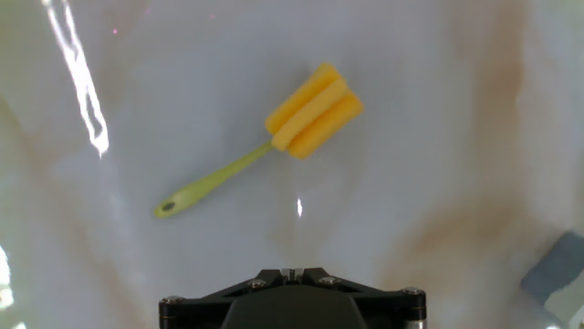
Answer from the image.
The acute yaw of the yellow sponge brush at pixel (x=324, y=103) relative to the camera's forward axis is 51°.
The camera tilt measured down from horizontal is 81°.
